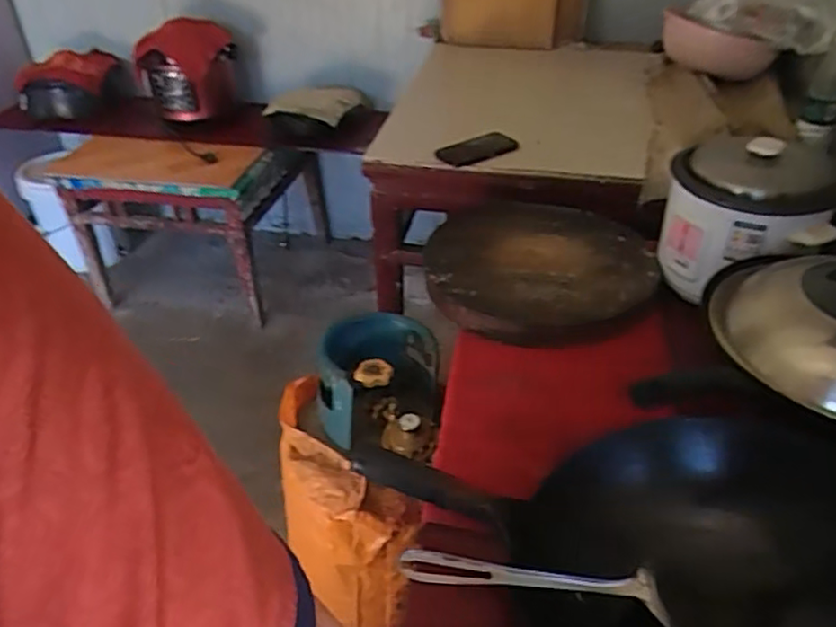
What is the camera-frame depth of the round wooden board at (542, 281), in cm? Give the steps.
Edges: (425, 272), (660, 272)
Physical size parallel to the image plane: about 40.7 cm
Apparent size = 660 - 425 = 235 px
Focal length: about 650 px
Depth = focal length * physical size / apparent size = 650 * 40.7 / 235 = 112.6 cm
